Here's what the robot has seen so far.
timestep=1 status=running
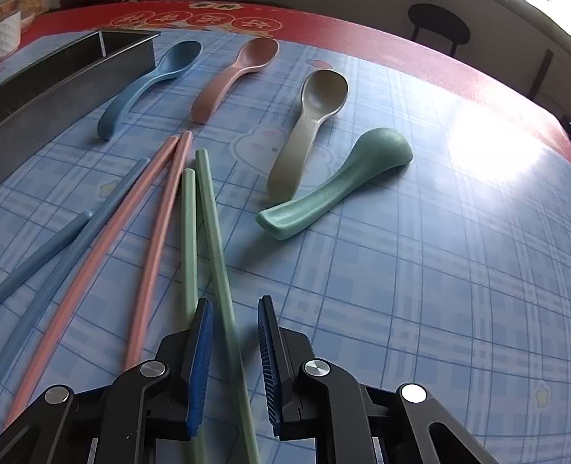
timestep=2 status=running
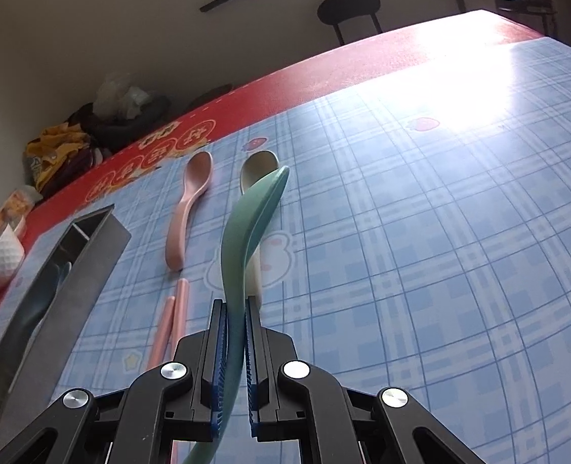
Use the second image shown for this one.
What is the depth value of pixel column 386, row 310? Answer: 15.0 centimetres, roughly.
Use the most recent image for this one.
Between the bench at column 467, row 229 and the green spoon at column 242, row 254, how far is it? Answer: About 13.1 centimetres apart.
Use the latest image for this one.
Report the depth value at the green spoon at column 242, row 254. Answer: About 11.5 centimetres from the camera.
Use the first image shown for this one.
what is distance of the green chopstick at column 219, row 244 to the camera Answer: It's about 14.6 centimetres away.
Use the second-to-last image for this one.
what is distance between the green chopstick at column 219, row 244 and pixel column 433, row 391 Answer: I get 12.4 centimetres.
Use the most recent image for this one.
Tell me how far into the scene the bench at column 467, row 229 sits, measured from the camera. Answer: The depth is 16.0 centimetres.
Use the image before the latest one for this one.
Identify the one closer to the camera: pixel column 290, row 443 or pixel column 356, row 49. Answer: The closer one is pixel column 290, row 443.
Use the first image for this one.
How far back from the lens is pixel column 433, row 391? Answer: I'd say 11.9 centimetres.
